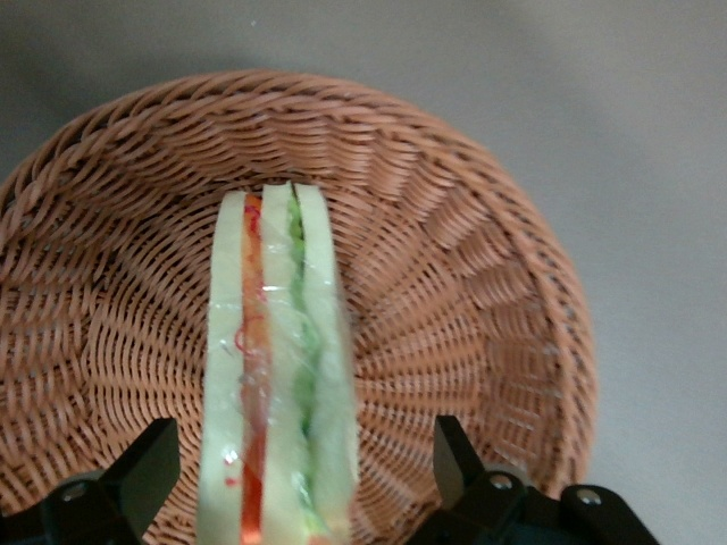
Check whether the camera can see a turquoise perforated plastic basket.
Nope.

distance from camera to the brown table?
I don't see any brown table in this image.

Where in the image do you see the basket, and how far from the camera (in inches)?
477,284, 8.8 inches

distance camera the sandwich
6.3 inches.

